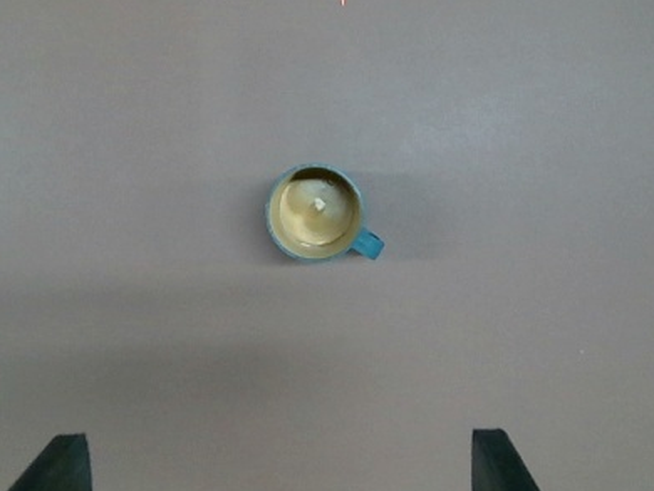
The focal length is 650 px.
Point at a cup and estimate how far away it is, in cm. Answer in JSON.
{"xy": [314, 211], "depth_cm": 62.9}
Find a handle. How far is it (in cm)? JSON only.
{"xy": [366, 245], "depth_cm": 60.6}
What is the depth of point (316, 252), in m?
0.609
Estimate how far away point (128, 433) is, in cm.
63.9
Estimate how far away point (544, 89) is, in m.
0.624
